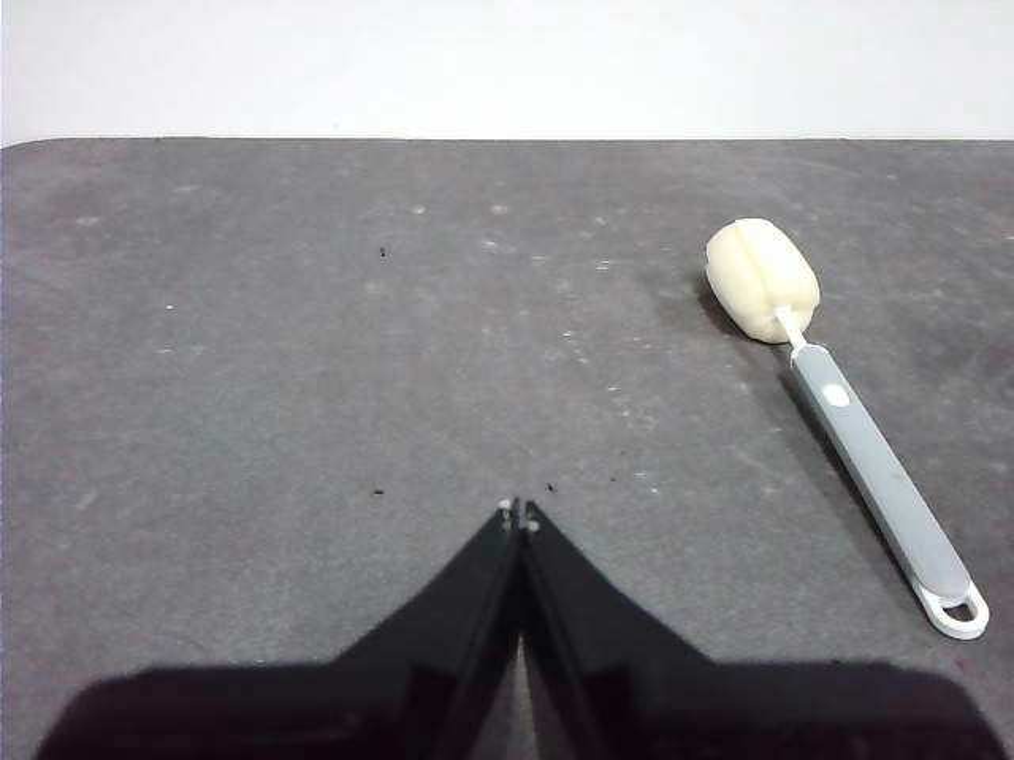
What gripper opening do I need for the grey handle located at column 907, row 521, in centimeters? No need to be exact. 2 centimeters
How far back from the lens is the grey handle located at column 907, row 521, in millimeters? 282 millimeters
